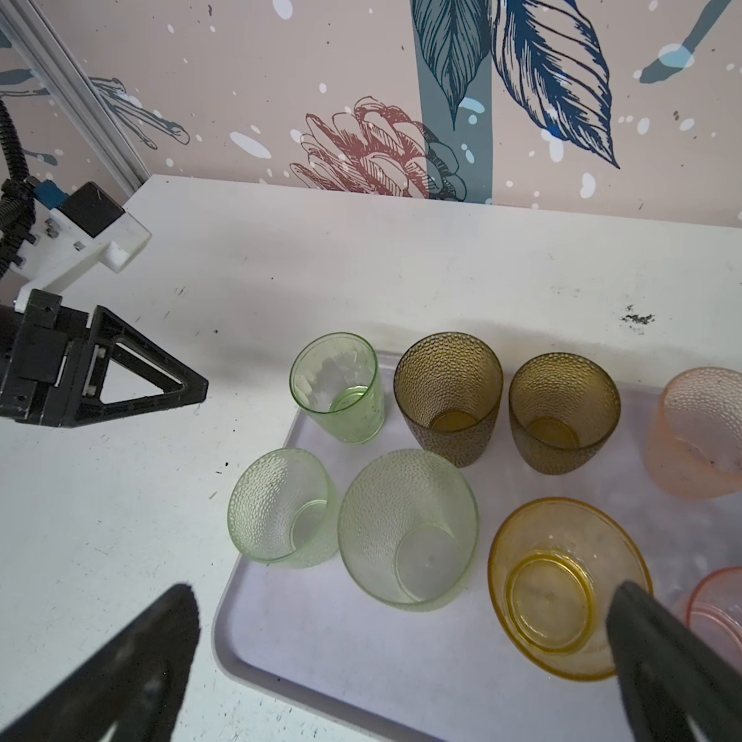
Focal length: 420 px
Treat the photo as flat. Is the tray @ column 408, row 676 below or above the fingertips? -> below
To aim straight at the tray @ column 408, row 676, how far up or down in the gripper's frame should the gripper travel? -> down by 8.7 inches
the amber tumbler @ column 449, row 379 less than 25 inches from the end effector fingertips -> yep
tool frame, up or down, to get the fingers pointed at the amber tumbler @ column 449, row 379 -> down
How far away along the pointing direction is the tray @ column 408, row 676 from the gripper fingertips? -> around 4.1 inches
